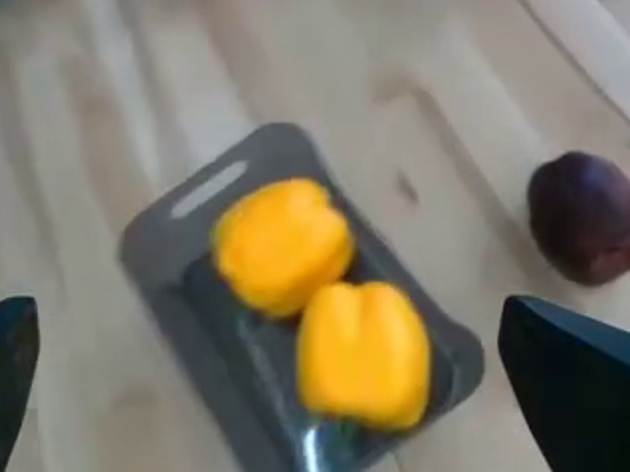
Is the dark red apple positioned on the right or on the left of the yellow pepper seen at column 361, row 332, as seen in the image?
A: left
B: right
B
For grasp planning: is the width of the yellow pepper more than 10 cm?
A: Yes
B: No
B
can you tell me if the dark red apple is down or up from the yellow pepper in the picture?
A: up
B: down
A
